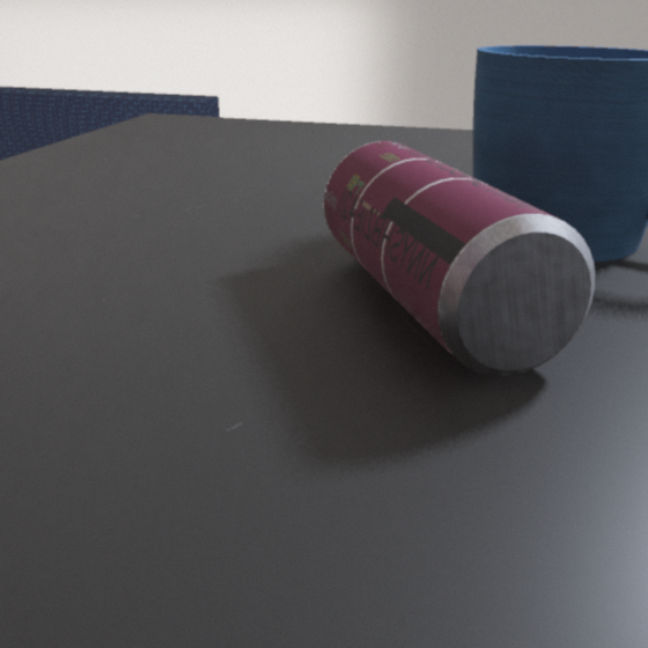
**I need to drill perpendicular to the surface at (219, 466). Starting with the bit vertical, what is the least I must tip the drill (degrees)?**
0 degrees

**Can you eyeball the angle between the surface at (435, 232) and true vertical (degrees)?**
40 degrees

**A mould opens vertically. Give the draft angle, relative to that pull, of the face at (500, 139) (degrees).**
4 degrees

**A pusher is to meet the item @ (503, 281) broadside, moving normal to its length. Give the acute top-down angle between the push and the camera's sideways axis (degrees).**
16 degrees

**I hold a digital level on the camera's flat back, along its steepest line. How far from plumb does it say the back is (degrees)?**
23 degrees

